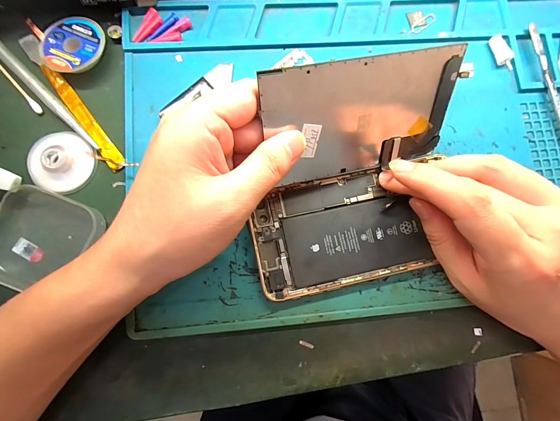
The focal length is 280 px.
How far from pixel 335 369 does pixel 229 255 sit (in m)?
0.106

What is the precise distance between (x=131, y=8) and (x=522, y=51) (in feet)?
1.027

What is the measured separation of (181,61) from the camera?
210 millimetres

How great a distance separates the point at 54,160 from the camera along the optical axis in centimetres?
18.6

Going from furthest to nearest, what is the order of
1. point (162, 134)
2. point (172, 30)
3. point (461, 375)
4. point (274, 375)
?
1. point (461, 375)
2. point (172, 30)
3. point (274, 375)
4. point (162, 134)

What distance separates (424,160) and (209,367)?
211mm

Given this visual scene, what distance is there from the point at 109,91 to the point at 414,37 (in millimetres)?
242

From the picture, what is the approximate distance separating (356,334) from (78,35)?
0.291m

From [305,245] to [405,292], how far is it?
0.079 meters

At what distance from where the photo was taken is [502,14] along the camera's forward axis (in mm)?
230

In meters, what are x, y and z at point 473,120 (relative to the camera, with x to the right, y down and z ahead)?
(0.153, -0.071, 0.218)

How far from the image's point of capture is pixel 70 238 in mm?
188

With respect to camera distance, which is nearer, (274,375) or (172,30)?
(274,375)

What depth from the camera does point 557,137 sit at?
21.9 cm

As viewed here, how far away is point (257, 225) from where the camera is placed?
194mm

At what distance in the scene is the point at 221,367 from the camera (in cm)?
18.3

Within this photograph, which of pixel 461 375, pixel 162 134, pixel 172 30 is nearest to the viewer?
pixel 162 134

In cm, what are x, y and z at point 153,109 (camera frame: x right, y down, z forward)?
(-9.3, -7.4, 20.3)

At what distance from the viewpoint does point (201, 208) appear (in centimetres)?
12.6

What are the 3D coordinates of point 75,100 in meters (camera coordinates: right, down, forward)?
(-0.149, -0.080, 0.201)

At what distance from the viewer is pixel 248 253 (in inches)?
7.65

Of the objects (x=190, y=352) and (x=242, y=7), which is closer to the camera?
(x=190, y=352)

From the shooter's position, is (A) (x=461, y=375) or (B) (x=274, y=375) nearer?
(B) (x=274, y=375)
